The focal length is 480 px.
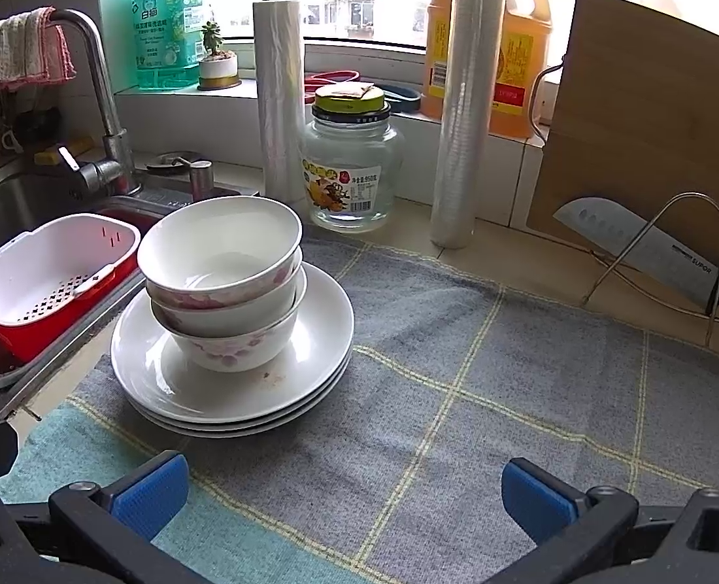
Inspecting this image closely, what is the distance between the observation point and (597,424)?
13.23 inches

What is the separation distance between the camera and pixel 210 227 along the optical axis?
35.0 cm

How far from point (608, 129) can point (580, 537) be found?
0.431 meters

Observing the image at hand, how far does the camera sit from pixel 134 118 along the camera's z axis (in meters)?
0.728

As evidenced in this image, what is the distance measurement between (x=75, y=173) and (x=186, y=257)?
38.3 centimetres

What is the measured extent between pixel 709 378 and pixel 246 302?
418 mm

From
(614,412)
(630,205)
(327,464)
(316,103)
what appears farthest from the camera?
(316,103)

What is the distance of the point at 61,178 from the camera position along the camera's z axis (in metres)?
0.733

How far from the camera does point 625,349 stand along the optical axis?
1.317 ft

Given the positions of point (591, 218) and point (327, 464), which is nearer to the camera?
point (327, 464)

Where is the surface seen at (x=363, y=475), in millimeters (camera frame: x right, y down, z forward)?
(3, 119, 301)

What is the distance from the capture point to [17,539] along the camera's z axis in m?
0.056

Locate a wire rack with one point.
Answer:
(684, 270)

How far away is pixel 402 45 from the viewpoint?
633 millimetres

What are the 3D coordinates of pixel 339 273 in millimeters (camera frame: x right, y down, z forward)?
(-19, -19, 478)

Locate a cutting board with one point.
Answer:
(697,159)

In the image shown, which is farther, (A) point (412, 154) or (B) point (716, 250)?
(A) point (412, 154)

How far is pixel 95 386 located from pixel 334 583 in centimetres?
24.0

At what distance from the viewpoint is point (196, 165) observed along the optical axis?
1.848 ft
